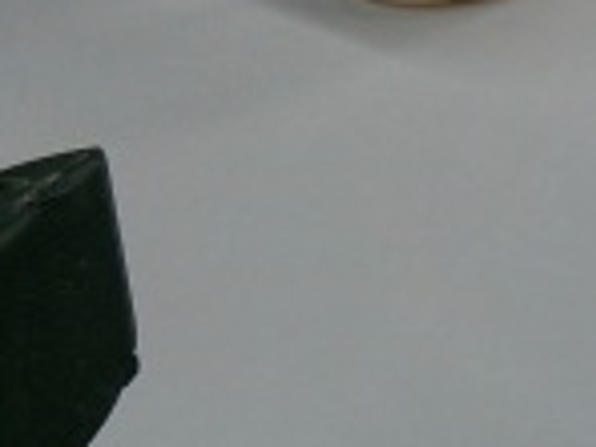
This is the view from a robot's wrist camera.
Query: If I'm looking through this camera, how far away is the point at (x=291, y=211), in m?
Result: 0.248
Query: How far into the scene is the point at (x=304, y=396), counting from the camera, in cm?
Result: 19.2
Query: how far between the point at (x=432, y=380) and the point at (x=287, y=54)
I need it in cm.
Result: 17.7
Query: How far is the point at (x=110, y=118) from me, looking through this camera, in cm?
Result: 31.9
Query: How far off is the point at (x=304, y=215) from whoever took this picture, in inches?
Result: 9.7
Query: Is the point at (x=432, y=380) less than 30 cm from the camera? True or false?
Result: true
